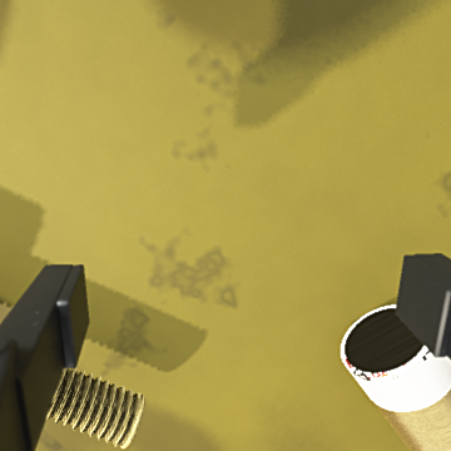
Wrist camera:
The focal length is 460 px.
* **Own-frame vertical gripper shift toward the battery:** down
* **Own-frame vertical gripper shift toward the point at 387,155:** up
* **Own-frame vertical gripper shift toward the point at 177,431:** down
